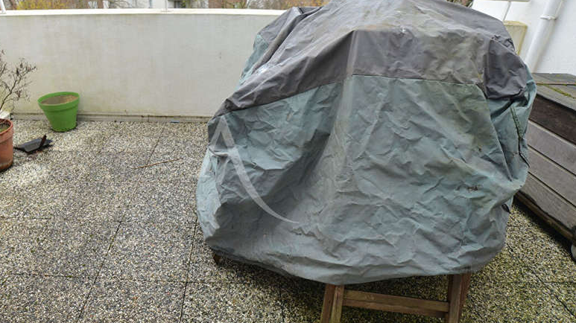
> Length of the straight line joining pixel (359, 146) and the grey tarpaulin cover at (369, 142)?
0.03 m
> Of the two, pixel (499, 302) and the grey tarpaulin cover at (369, 142), which is closest to the camera?
the grey tarpaulin cover at (369, 142)
> Need depth of pixel (323, 245) from the camera.
1.50 m
